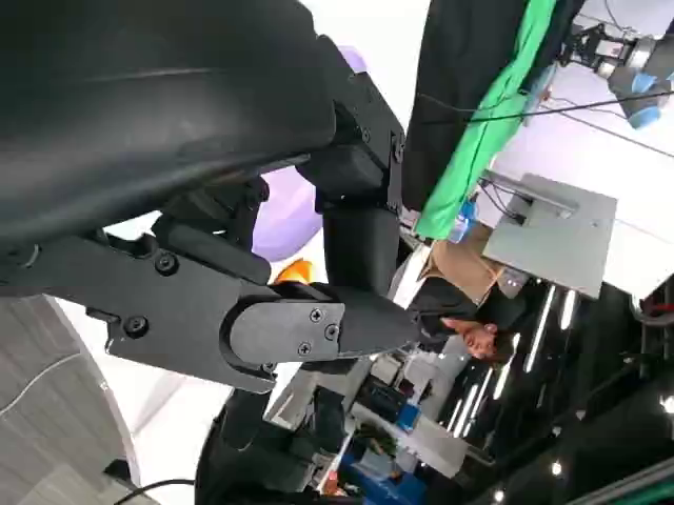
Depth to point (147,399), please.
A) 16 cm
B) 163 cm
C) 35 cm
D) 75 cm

C)

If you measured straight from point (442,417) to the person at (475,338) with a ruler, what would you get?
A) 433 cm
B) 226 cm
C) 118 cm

A)

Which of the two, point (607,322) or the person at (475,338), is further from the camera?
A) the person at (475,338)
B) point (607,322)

B)

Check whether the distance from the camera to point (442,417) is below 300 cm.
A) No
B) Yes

A)

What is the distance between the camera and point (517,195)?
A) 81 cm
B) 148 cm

B)

